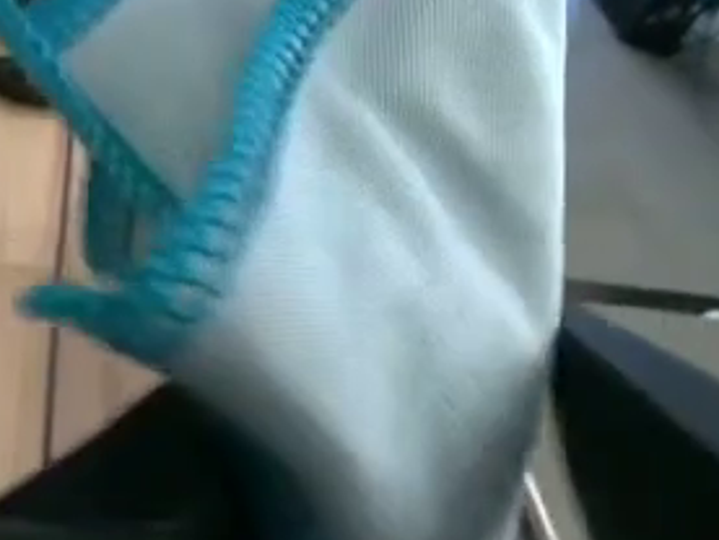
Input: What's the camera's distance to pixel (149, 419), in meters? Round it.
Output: roughly 0.07 m
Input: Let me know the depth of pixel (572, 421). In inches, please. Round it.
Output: roughly 4 in
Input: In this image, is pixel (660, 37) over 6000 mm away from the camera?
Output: no
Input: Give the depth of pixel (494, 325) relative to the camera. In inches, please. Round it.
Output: roughly 3 in
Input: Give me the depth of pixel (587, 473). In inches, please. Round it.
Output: roughly 4 in
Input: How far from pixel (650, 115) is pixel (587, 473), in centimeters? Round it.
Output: roughly 300 cm
